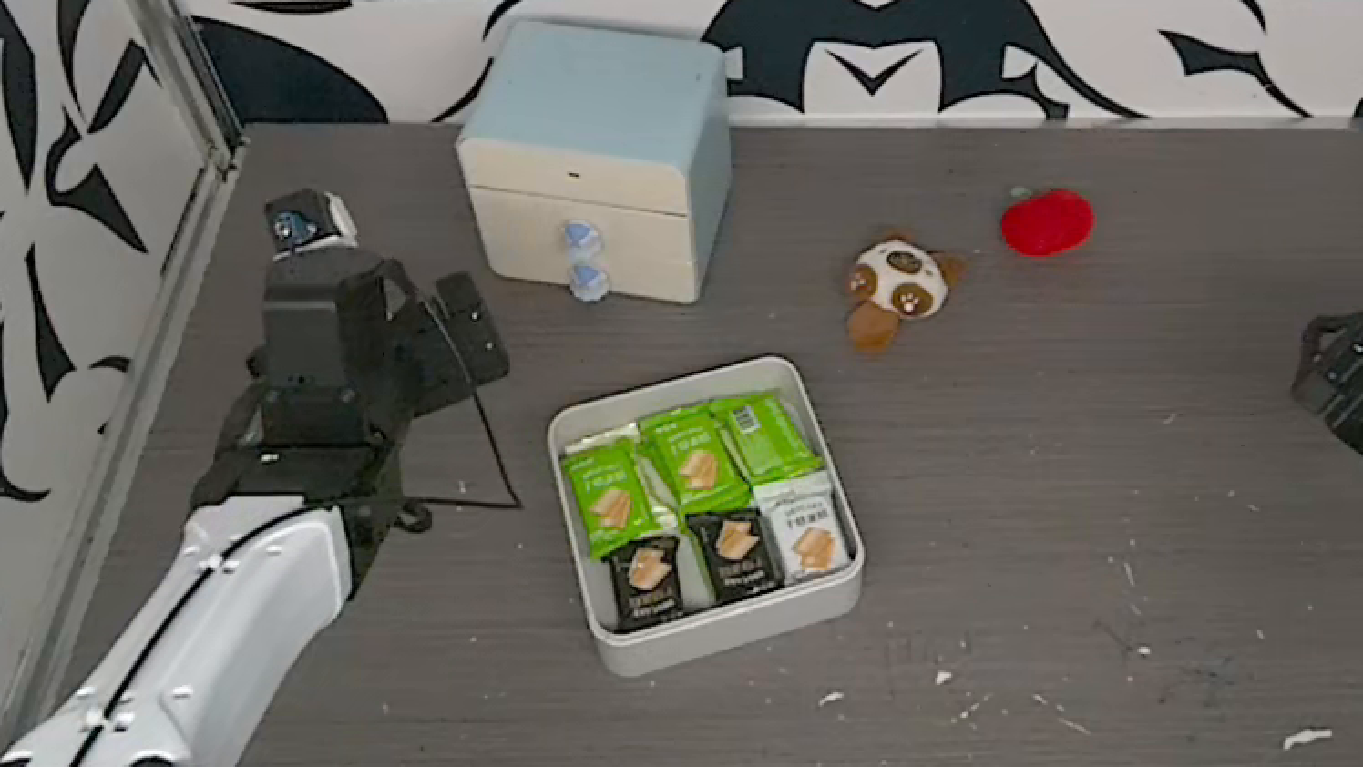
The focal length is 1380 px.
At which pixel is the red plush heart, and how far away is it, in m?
(1043, 224), 1.141 m
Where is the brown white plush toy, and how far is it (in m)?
(897, 277), 1.080 m
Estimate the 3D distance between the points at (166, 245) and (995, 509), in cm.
74.6
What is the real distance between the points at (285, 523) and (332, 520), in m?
0.02
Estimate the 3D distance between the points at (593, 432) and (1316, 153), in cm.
70.2
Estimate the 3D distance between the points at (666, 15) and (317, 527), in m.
0.66
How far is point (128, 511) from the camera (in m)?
0.99
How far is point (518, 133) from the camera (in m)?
1.01
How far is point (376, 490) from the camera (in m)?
0.65
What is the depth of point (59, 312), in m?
1.02
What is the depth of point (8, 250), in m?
0.96
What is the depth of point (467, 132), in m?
1.01
